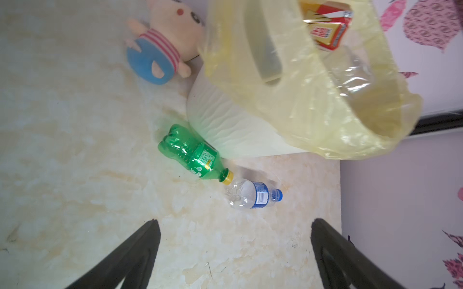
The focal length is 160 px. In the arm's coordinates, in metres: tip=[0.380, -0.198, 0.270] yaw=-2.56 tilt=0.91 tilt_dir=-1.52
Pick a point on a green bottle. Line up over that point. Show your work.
Green bottle: at (180, 147)
Where the gripper would land: (157, 201)
Error right in the picture ≈ 0.020 m
Error up in the picture ≈ 0.090 m
Picture right, in the arm's axes = (cos(yaw), sin(yaw)) = (cos(-2.56), sin(-2.56)) = (-0.836, -0.549)
Picture up, in the arm's axes = (-sin(yaw), cos(yaw)) = (0.549, -0.836)
Move = error right × picture right + error up × picture up = 0.020 × (-0.836, -0.549) + 0.090 × (0.549, -0.836) = (0.033, -0.086) m
Target = tip + move = (0.380, -0.198) + (0.033, -0.086) = (0.413, -0.284) m
Length of the move = √(0.033² + (-0.086)²) = 0.092 m
Already lined up (within 0.02 m)? 0.092 ≥ 0.02, so no
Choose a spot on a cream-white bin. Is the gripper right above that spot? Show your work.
Cream-white bin: at (240, 134)
Where the gripper would land: (157, 201)
Error right in the picture ≈ 0.077 m
Error up in the picture ≈ 0.094 m
Picture right, in the arm's axes = (cos(yaw), sin(yaw)) = (cos(-2.56), sin(-2.56)) = (-0.836, -0.549)
Picture up, in the arm's axes = (-sin(yaw), cos(yaw)) = (0.549, -0.836)
Move = error right × picture right + error up × picture up = 0.077 × (-0.836, -0.549) + 0.094 × (0.549, -0.836) = (-0.013, -0.121) m
Target = tip + move = (0.380, -0.198) + (-0.013, -0.121) = (0.367, -0.319) m
Length of the move = √((-0.013)² + (-0.121)²) = 0.122 m
Lined up (within 0.02 m)? 0.122 ≥ 0.02, so no
